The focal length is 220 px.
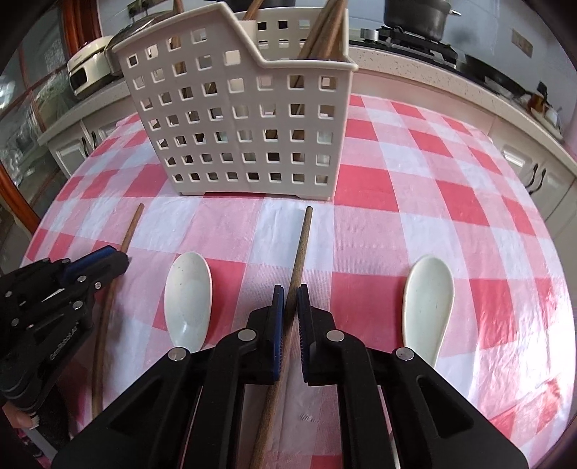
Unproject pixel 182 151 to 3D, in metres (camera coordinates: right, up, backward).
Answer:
(-0.081, 0.066, -0.145)

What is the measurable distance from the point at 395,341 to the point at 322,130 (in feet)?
0.443

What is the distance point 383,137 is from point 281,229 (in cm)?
19.1

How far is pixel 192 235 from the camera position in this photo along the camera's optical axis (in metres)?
0.163

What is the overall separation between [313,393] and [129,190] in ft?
0.863

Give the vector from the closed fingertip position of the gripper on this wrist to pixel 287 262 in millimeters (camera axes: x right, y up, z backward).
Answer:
(-2, 20, -18)

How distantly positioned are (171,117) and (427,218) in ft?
0.710

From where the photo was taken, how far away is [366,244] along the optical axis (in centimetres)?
15.3

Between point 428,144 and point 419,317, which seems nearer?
point 419,317

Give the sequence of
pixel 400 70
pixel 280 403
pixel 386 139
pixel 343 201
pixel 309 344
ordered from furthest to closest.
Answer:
pixel 400 70, pixel 386 139, pixel 343 201, pixel 280 403, pixel 309 344

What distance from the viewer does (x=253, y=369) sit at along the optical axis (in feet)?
0.213

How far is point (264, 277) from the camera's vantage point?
142 mm

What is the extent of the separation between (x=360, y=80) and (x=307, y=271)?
1.221 feet

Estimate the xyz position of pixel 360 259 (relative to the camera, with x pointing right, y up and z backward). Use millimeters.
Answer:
(48, -14, -147)

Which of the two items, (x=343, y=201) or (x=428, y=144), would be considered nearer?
(x=343, y=201)

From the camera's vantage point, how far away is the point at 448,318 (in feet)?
0.349

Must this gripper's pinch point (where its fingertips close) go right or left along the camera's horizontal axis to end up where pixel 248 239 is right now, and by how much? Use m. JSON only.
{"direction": "left", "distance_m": 0.031}

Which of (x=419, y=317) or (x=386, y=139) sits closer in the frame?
(x=419, y=317)

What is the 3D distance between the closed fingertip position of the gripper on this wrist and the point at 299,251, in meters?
0.035

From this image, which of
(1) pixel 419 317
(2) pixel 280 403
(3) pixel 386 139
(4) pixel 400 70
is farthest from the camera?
(4) pixel 400 70

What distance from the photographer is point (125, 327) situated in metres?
0.119

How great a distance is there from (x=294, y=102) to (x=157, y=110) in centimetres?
9.5

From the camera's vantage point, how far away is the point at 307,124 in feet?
0.397

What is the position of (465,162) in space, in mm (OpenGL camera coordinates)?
(242, 105, -222)

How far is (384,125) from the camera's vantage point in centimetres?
26.3

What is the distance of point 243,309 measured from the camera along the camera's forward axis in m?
0.129

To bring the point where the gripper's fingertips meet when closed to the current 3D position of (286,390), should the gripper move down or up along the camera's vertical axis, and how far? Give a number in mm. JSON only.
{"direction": "down", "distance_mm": 46}
